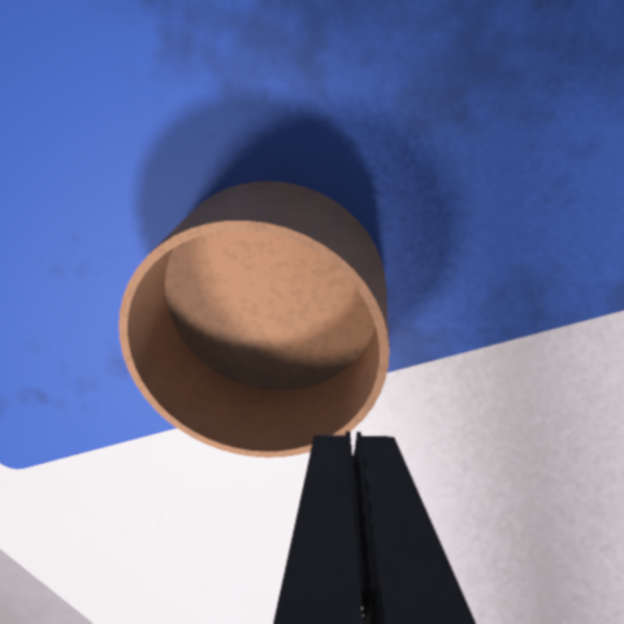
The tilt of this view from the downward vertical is 28 deg.
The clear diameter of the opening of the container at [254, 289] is 7.3 centimetres.
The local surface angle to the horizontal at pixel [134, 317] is 89 deg.
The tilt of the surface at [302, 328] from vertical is 90 deg.
